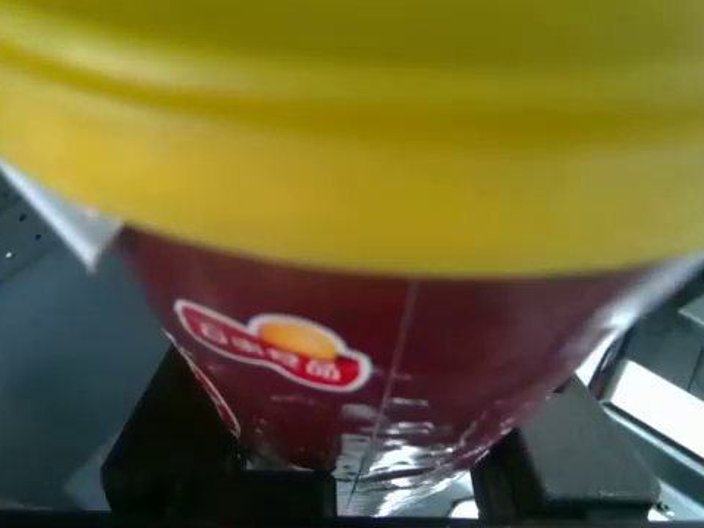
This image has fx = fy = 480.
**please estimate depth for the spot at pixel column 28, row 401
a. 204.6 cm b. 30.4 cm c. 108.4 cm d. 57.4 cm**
b

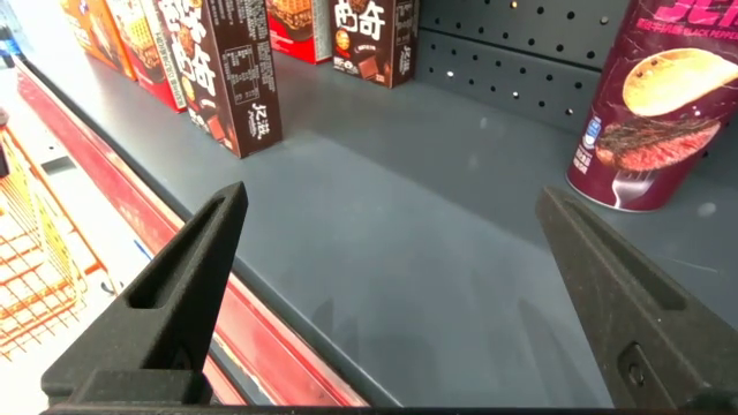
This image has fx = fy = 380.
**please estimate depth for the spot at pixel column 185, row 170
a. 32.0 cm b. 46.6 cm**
a

